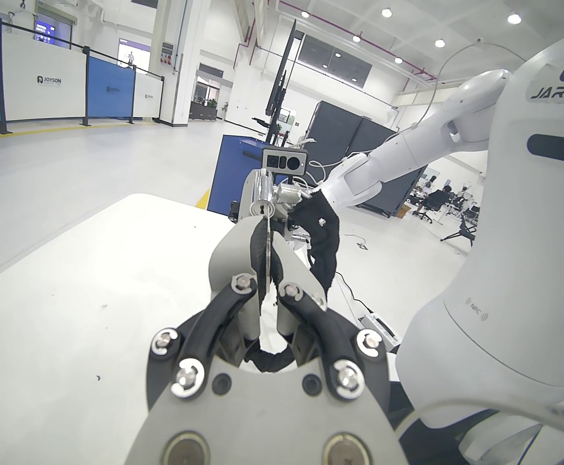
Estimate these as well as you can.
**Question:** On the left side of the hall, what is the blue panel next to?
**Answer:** White partition panels

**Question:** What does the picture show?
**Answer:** A grey robot gripper reaches over a white table, with a white robot arm on the right and a large, bright indoor hall behind.

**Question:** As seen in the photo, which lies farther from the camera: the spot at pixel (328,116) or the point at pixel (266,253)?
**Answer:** The spot at pixel (328,116).

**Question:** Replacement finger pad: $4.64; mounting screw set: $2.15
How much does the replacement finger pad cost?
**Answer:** The replacement finger pad costs $4.64.

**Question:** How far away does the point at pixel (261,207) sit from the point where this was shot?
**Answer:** 0.17 metres.

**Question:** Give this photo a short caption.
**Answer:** Robot gripper in a bright workspace

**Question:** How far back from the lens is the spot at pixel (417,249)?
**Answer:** 3.29 metres.

